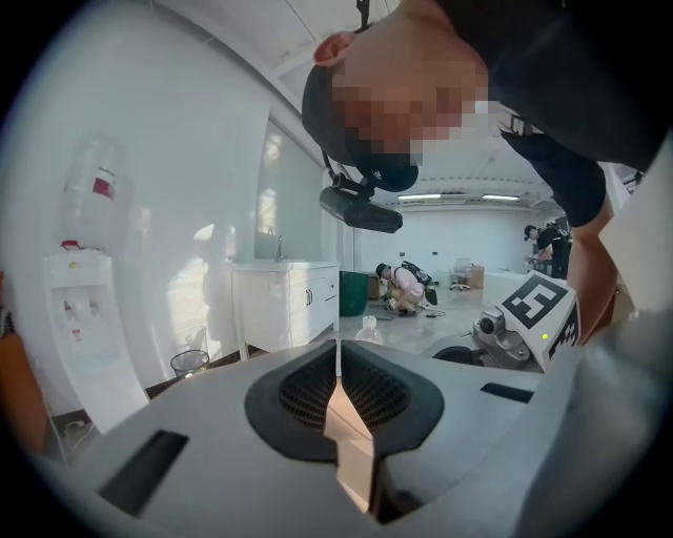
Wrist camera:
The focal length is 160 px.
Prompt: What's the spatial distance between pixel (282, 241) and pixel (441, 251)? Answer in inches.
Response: A straight line from pixel (282, 241) to pixel (441, 251) would be 190.5 inches long.

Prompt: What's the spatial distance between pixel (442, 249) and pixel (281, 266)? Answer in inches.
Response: A straight line from pixel (442, 249) to pixel (281, 266) would be 206.1 inches long.

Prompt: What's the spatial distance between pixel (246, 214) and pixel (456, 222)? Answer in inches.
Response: A straight line from pixel (246, 214) to pixel (456, 222) would be 224.8 inches long.

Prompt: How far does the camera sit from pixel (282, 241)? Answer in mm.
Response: Looking through the camera, pixel (282, 241) is about 1949 millimetres away.

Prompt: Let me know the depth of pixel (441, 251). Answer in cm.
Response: From the lens, pixel (441, 251) is about 454.2 centimetres away.

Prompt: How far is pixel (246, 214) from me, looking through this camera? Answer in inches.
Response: In this image, the depth of pixel (246, 214) is roughly 49.4 inches.

